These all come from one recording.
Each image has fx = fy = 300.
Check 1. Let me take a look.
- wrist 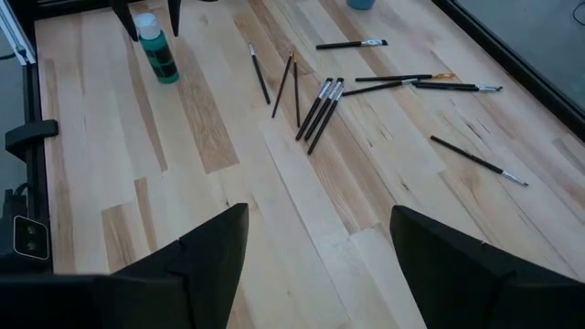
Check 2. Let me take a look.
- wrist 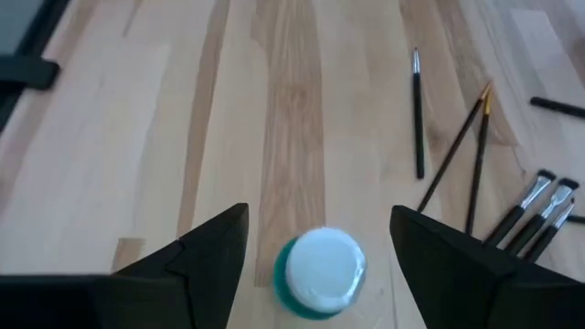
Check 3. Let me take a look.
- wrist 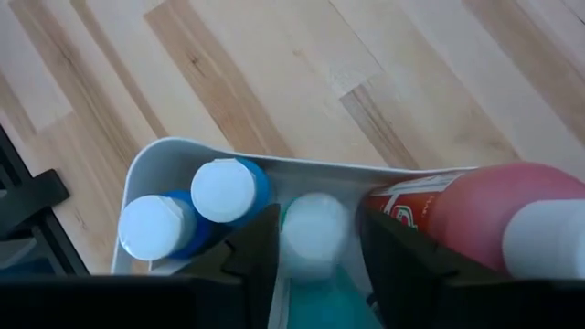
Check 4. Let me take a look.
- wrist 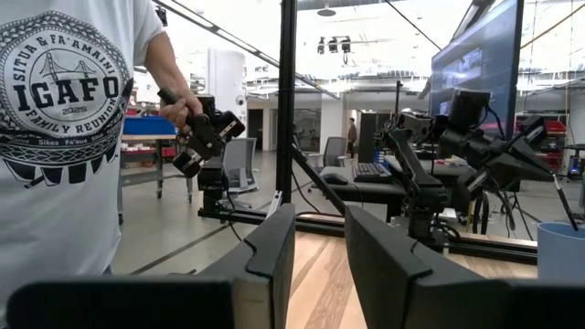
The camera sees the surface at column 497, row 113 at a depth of 90.8 cm.
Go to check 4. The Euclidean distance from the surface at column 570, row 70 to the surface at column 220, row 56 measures 484.7 cm.
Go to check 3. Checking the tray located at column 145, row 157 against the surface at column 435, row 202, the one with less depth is the surface at column 435, row 202.
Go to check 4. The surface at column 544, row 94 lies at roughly 437.6 cm from the camera.
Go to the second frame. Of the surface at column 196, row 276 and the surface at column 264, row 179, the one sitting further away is the surface at column 264, row 179.
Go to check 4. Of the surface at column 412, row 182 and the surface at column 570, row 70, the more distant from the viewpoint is the surface at column 570, row 70.
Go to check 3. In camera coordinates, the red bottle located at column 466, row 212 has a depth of 8.6 cm.
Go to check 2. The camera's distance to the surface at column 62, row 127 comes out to 22.0 cm.
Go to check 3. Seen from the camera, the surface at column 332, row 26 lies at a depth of 24.2 cm.
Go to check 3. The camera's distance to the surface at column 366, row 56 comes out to 23.9 cm.
